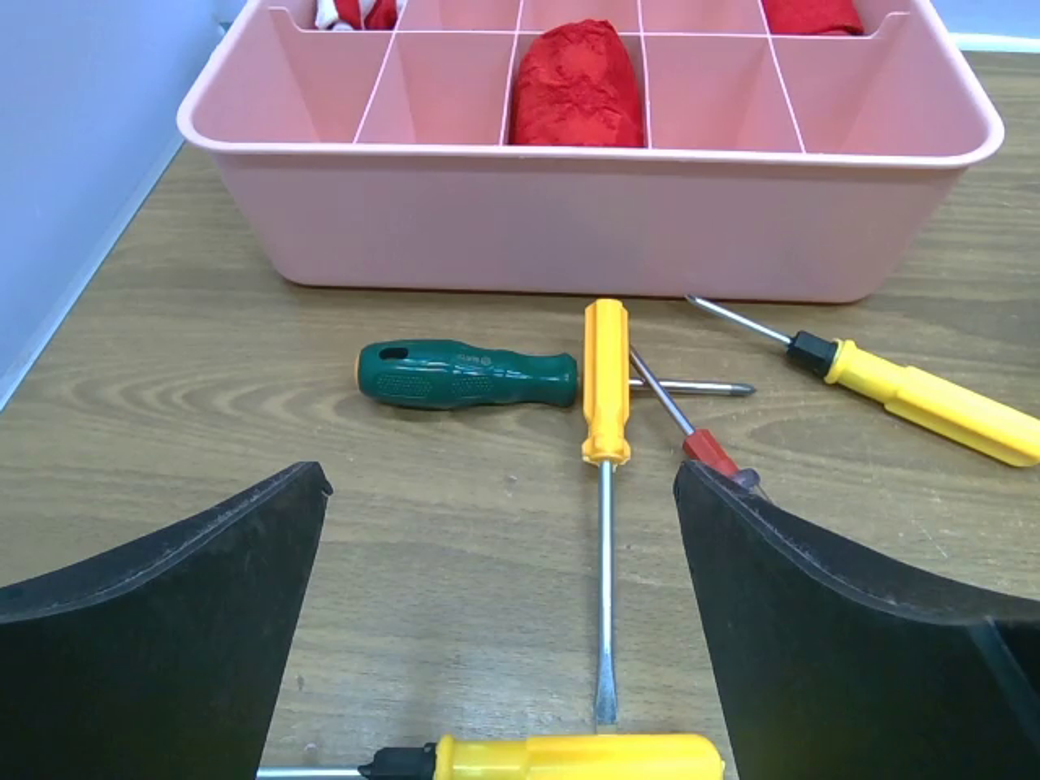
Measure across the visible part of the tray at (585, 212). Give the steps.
True size ≈ 27.9 cm
Edge pixels: (207, 151), (995, 151)
Size in pixels = 995 - 207 = 788 px
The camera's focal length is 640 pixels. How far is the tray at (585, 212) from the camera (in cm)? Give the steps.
Distance = focal length * true size / size in pixels = 640 * 27.9 / 788 = 22.7 cm
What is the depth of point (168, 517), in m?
0.24
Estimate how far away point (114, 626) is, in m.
0.07
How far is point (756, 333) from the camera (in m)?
0.28
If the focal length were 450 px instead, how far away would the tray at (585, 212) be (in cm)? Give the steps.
Distance = focal length * true size / size in pixels = 450 * 27.9 / 788 = 15.9 cm
